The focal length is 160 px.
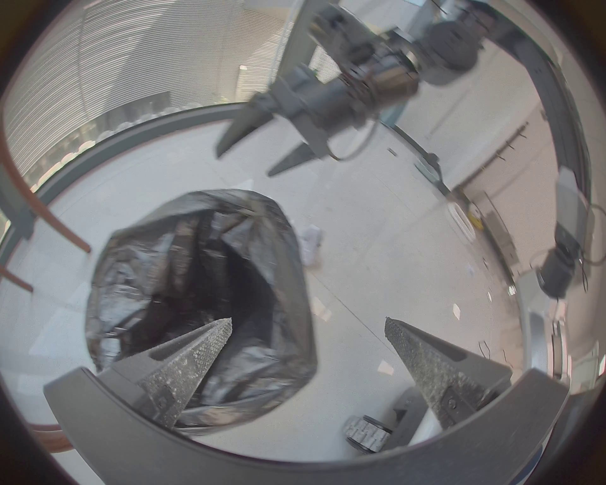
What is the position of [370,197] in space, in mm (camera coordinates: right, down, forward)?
(326, -219, 740)

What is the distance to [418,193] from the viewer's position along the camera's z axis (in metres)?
1.028

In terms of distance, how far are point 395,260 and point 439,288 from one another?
33.5cm

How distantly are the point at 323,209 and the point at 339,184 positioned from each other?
0.611ft

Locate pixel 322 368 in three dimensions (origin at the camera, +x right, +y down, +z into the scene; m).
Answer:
(0.050, 0.317, 0.347)

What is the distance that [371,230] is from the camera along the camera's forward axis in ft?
2.083

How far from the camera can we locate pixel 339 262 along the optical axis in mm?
518

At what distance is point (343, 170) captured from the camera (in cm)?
76.8

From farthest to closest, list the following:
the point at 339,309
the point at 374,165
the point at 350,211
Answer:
the point at 374,165 > the point at 350,211 > the point at 339,309

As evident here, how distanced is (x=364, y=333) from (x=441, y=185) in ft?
6.003

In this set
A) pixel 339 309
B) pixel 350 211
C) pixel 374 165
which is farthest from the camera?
pixel 374 165

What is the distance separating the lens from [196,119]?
0.554 metres

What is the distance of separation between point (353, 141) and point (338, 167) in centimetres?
40.4

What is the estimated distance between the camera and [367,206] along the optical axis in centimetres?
69.7

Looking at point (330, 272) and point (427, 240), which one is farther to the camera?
point (427, 240)

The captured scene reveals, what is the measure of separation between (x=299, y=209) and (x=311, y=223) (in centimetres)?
6.7

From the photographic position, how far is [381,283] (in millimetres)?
532

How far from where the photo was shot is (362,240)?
1.945 feet

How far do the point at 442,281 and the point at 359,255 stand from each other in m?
0.556

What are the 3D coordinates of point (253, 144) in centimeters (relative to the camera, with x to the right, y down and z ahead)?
(-21.7, -43.0, 63.5)

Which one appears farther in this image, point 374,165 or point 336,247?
point 374,165

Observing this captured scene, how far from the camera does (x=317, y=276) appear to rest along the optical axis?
18.50 inches

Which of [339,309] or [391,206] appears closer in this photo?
[339,309]
